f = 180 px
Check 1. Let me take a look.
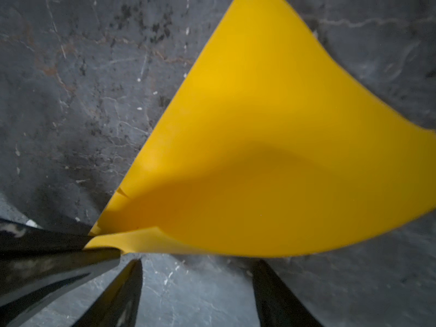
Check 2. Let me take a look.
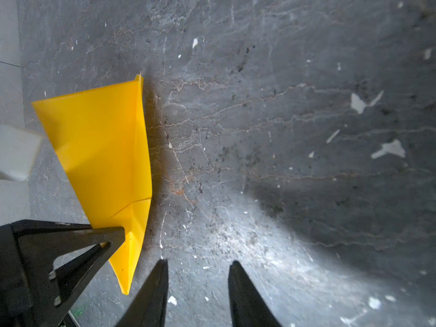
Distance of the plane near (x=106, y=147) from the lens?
5.7 inches.

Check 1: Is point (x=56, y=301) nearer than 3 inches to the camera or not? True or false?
False.

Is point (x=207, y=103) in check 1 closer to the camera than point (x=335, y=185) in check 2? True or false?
True.

